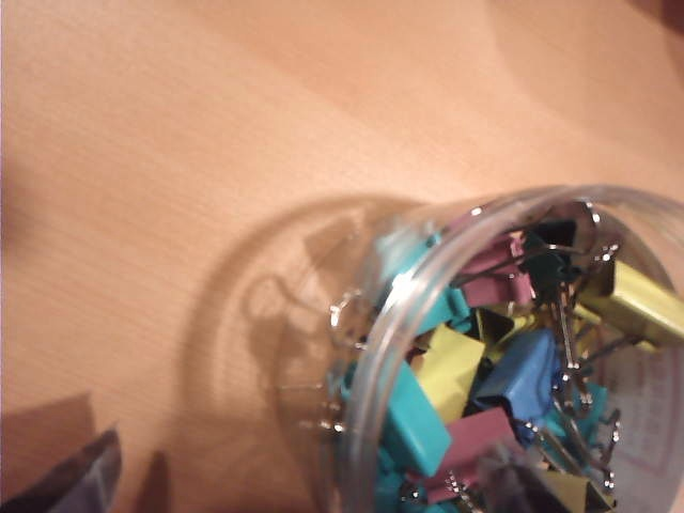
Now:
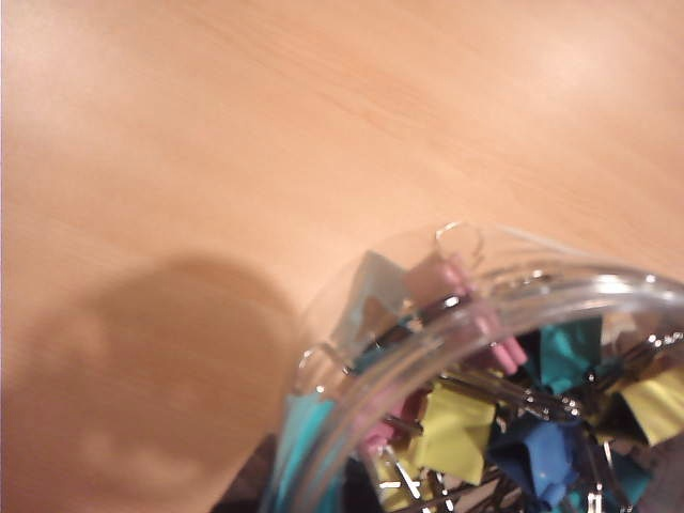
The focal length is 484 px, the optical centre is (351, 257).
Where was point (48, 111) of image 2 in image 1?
out of view
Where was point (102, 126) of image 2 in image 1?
out of view
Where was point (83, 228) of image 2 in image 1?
out of view
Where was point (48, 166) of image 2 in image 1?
out of view
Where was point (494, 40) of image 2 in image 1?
out of view
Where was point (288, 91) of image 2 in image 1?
out of view
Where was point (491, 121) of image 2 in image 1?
out of view
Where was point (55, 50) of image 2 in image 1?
out of view
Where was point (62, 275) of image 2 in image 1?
out of view
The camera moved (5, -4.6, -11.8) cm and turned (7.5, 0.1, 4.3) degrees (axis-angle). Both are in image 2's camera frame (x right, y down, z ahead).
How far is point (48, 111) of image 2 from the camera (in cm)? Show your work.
In image 1: out of view, so can't triangulate
Depth by eye ≈ 23.7 cm
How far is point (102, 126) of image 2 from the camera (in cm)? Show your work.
In image 1: out of view, so can't triangulate
Depth by eye ≈ 24.5 cm
